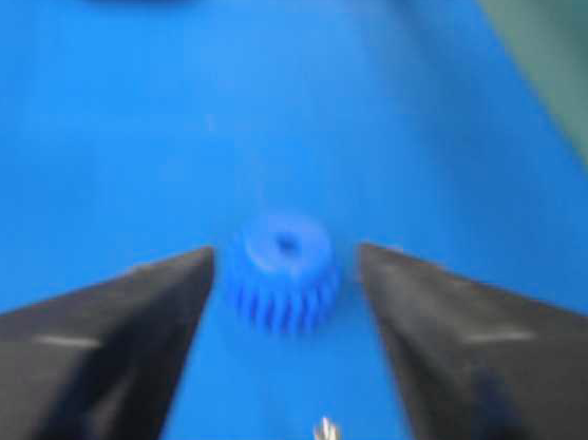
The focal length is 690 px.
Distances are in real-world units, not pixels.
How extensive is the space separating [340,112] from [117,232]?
21.4 cm

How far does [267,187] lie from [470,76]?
0.25 m

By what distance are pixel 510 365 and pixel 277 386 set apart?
0.28m

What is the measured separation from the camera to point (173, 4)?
639 millimetres

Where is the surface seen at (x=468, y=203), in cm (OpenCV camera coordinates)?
(12.3, -1.2, 48.3)

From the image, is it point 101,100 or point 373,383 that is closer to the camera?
point 373,383

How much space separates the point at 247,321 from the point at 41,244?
0.13 m

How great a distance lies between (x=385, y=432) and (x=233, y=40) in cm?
38.7

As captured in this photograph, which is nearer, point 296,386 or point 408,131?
point 296,386

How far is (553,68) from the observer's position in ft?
1.88

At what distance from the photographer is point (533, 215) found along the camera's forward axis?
482 mm

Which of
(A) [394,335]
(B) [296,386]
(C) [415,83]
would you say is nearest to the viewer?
(A) [394,335]

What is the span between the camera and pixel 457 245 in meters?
0.45

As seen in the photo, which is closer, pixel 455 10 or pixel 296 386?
pixel 296 386

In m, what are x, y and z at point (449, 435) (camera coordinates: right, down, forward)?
(0.026, 0.035, 0.112)

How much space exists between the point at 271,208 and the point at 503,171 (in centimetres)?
18.5

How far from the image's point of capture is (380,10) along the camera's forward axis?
686 millimetres

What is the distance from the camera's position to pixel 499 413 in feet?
0.27

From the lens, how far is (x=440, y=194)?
48.6 cm

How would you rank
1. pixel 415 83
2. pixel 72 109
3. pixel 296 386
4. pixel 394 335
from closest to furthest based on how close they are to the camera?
1. pixel 394 335
2. pixel 296 386
3. pixel 72 109
4. pixel 415 83

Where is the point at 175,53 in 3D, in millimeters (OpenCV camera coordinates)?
(-100, -141, 580)

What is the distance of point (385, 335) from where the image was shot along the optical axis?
144 mm

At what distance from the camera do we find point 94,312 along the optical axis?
10.1 centimetres
